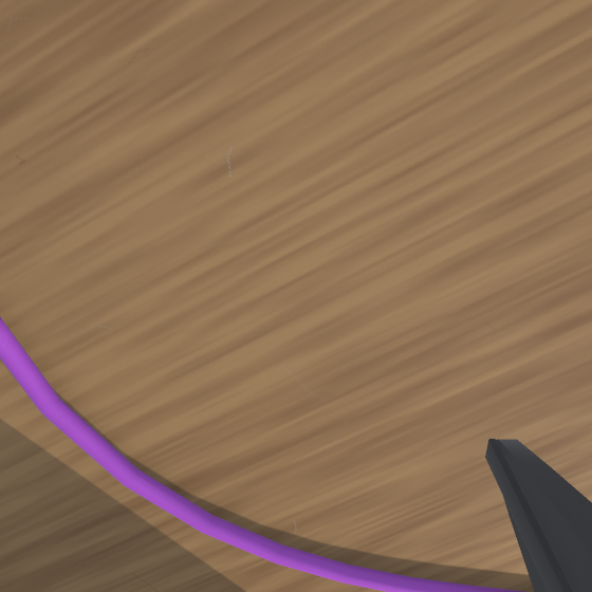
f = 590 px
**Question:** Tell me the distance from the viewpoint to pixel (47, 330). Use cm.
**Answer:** 16.6 cm

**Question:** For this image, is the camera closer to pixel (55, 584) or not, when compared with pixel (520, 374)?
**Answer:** no

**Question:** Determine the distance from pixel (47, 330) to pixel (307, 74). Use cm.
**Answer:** 10.0 cm

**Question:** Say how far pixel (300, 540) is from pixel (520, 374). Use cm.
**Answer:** 9.3 cm

